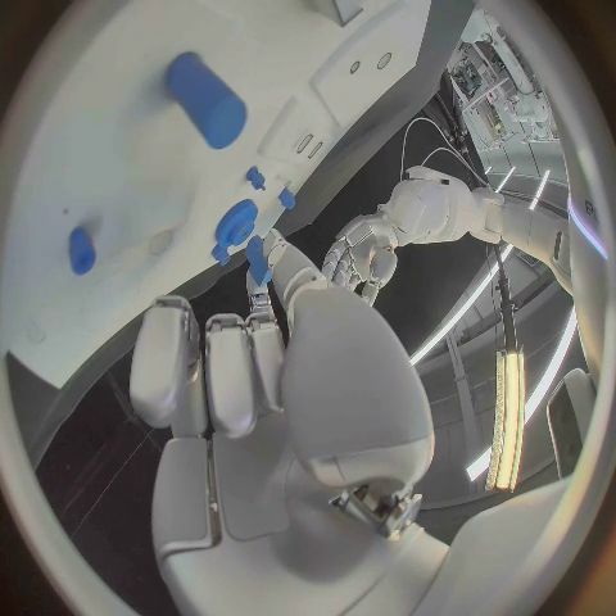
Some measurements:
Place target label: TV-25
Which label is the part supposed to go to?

TV-25

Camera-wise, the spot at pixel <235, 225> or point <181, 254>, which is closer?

Point <181, 254>.

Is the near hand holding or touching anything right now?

Its thumb and finger appear to be pinching a small blue piece by the white panel.

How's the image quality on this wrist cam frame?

It's a strongly distorted fisheye view, a bit soft, with dark blurry edges and bright light strips on the right.

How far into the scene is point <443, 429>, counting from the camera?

191.5 centimeters.

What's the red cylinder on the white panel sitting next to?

No red cylinder there; it's blue.

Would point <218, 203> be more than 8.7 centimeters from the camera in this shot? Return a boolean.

True

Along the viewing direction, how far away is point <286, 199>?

24.8 centimeters.

